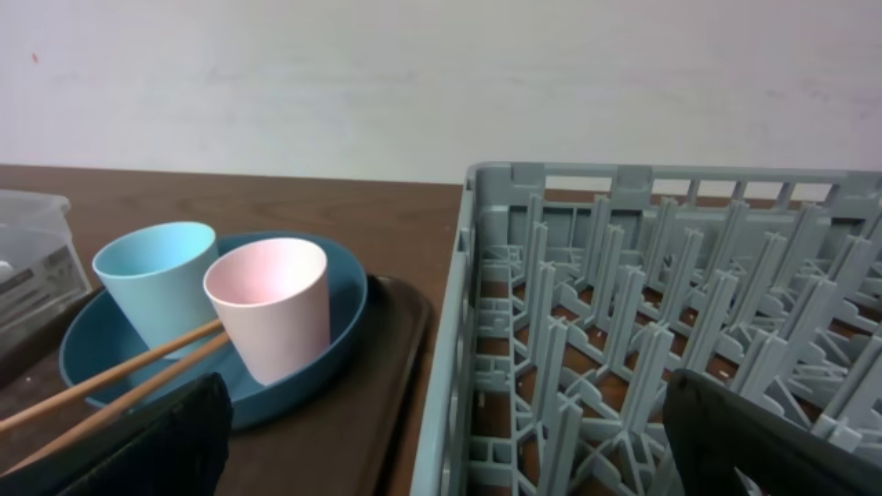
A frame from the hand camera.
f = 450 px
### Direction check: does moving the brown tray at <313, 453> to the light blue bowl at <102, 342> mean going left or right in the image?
left

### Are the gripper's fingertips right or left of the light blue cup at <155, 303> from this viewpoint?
right

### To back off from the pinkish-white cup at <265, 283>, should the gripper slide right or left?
right

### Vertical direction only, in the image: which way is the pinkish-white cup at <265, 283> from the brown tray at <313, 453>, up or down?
up

